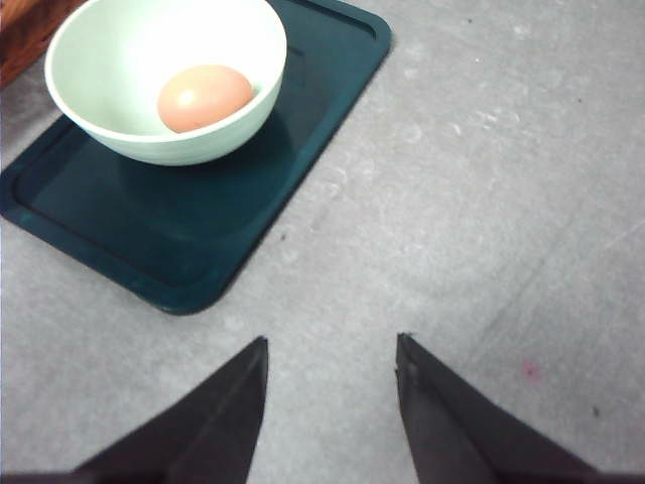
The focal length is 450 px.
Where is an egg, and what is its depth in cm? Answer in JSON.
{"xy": [203, 95], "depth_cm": 27.1}
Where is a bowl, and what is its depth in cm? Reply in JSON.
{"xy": [115, 50], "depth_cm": 28.7}
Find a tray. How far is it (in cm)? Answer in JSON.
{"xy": [171, 232], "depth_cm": 27.4}
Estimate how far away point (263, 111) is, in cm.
26.0
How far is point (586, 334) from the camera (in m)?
0.257
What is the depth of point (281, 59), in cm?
25.7
